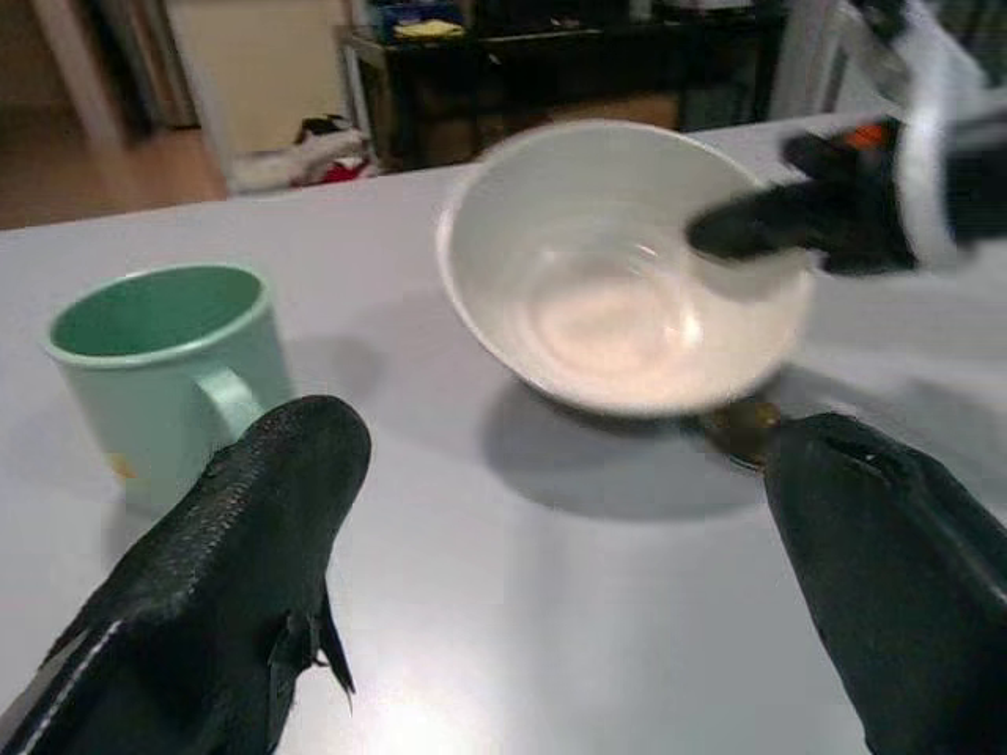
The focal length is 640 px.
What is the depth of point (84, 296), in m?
0.251
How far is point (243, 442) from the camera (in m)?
0.077
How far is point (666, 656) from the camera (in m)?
0.200
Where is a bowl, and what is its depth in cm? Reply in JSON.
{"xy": [575, 276], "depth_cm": 32.1}
